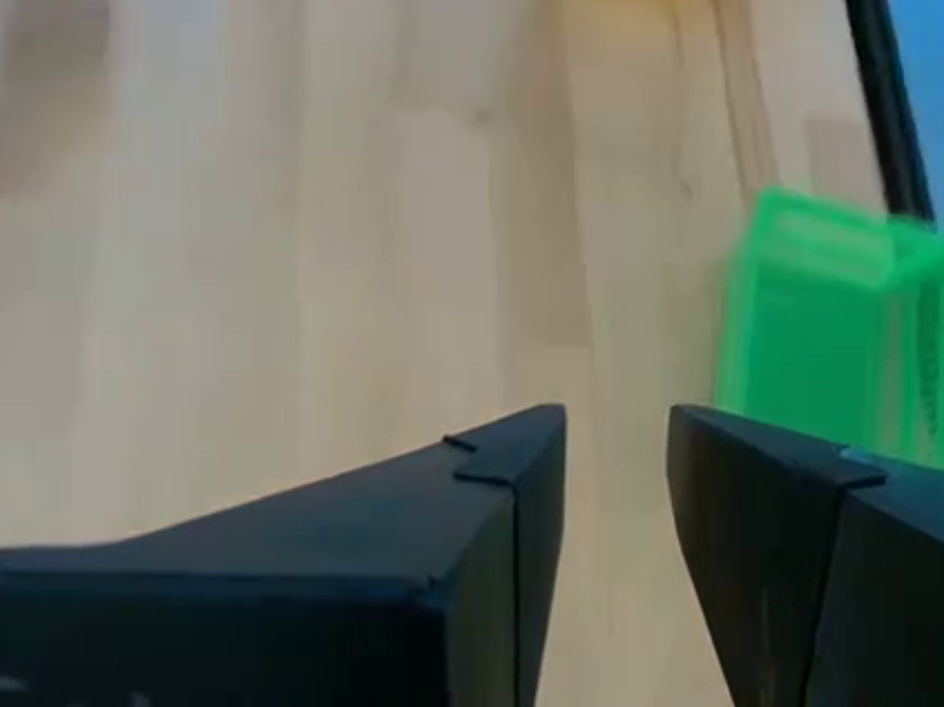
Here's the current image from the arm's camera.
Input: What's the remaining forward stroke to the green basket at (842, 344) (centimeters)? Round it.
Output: 30 cm.
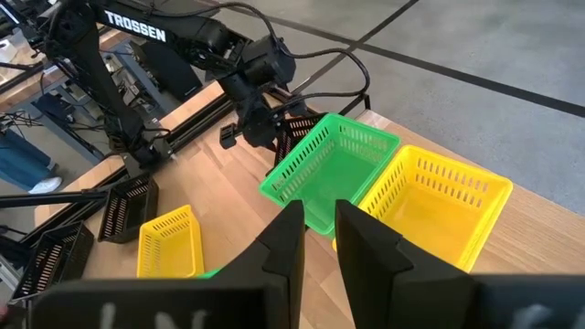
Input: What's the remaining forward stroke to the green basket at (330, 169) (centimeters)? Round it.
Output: 30 cm.
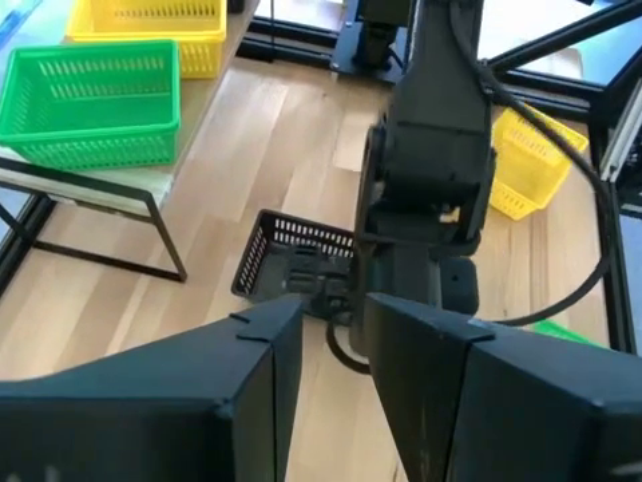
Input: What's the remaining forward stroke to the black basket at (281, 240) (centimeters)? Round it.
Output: 42 cm.
